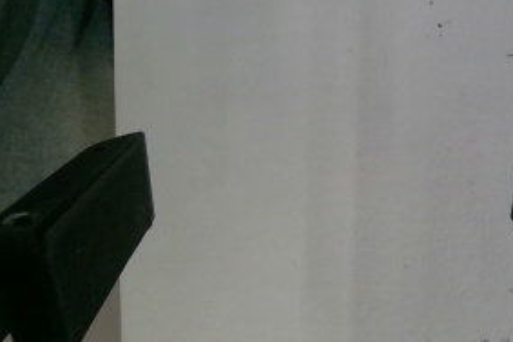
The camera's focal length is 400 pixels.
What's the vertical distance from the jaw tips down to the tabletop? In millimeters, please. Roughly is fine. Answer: 109 millimeters.
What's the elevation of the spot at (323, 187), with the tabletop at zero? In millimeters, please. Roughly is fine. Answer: 0 millimeters.
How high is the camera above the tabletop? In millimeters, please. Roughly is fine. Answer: 221 millimeters.
